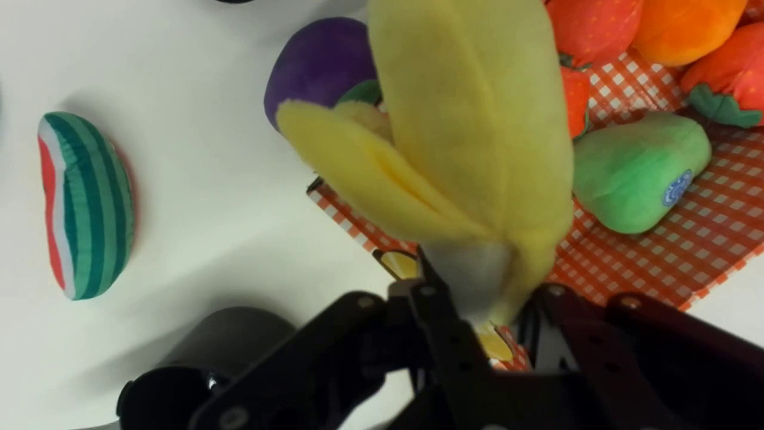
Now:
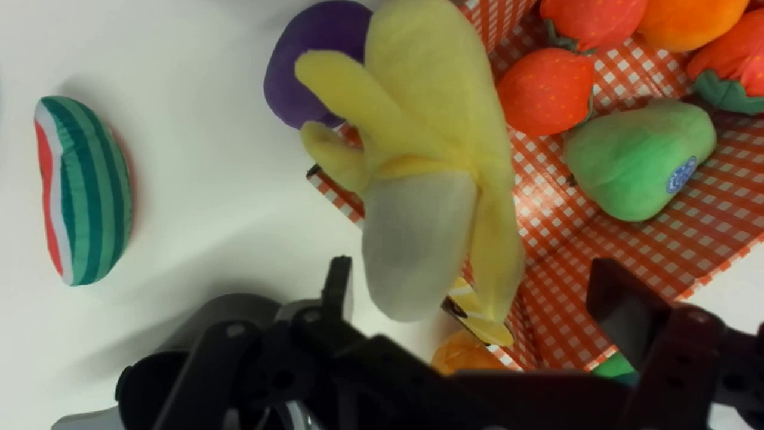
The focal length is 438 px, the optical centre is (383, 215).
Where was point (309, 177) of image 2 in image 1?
[309, 192]
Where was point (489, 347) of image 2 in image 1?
[489, 361]
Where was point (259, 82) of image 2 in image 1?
[259, 99]
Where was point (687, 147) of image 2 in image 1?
[683, 161]
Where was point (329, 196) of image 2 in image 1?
[329, 212]
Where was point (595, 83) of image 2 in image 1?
[591, 97]
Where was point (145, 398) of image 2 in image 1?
[146, 413]
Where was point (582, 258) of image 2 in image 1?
[581, 270]
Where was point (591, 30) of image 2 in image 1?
[586, 46]
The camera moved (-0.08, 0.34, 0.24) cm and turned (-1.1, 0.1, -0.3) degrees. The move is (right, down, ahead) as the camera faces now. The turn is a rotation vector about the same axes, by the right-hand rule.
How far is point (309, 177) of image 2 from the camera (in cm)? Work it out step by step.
Same point in image 1: (309, 192)
Lens distortion: small
With the camera's turn undone = (309, 192) rotated by (1.1, -0.1, 0.3) degrees = (308, 183)
Parallax in y = 183 - 177 = 6 px, too small to triangulate
Depth by eye ≈ 22.1 cm
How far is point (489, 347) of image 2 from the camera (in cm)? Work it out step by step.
Same point in image 1: (489, 361)
Lens distortion: small
With the camera's turn undone = (489, 361) rotated by (1.1, -0.1, 0.3) degrees = (487, 352)
Parallax in y = 352 - 347 = 5 px, too small to triangulate
Depth by eye ≈ 23.4 cm
